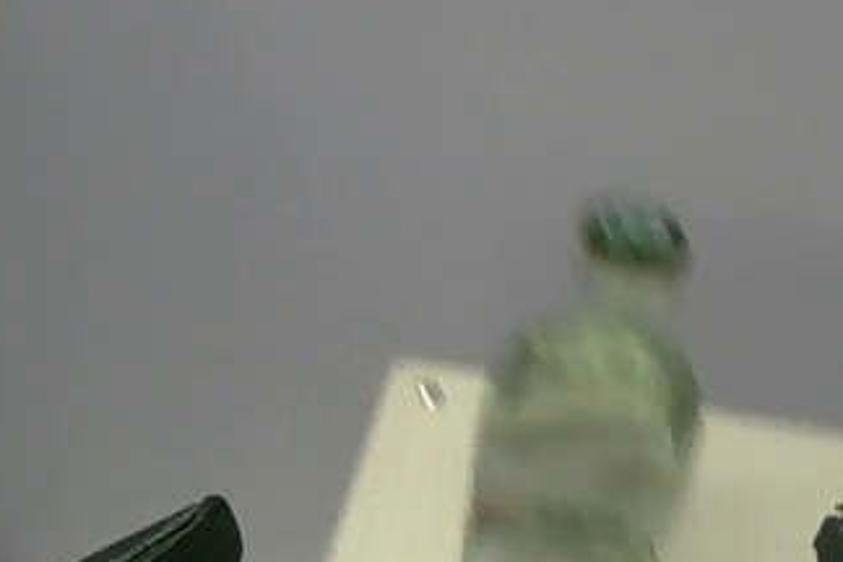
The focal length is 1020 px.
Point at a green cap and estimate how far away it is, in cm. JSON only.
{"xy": [628, 230], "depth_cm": 25.5}
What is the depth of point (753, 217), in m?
0.54
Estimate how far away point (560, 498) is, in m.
0.28
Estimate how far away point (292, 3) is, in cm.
48.7
